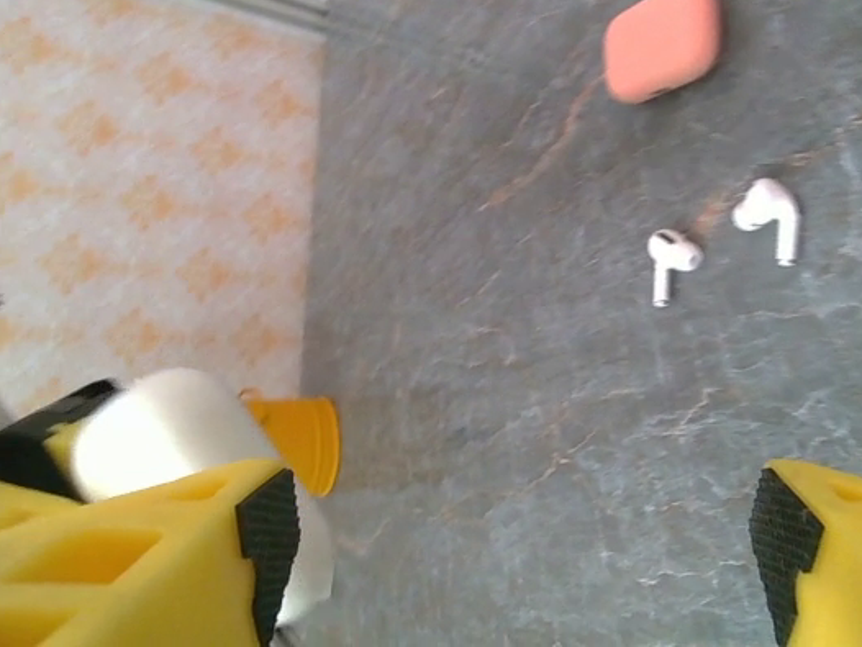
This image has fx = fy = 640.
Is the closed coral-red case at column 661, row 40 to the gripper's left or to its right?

Right, as far as I can tell.

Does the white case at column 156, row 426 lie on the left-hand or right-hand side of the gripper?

The white case at column 156, row 426? left.

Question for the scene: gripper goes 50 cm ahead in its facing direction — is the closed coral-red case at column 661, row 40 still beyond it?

nope

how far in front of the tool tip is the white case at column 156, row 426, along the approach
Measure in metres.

0.027 m more.

